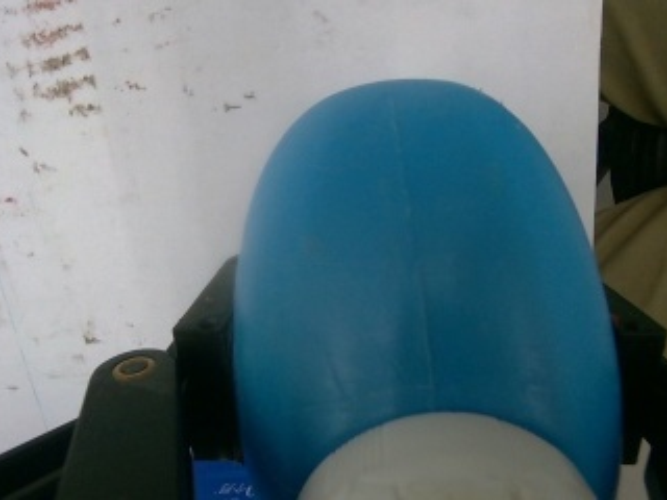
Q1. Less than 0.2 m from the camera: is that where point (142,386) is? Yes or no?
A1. Yes.

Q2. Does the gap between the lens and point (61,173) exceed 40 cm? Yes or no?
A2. No.

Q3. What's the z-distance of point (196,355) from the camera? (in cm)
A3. About 8.0 cm.

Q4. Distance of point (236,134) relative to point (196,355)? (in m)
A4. About 0.152 m.

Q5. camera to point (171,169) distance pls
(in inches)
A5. About 8.6 in.

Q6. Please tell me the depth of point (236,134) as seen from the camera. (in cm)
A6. About 21.2 cm.

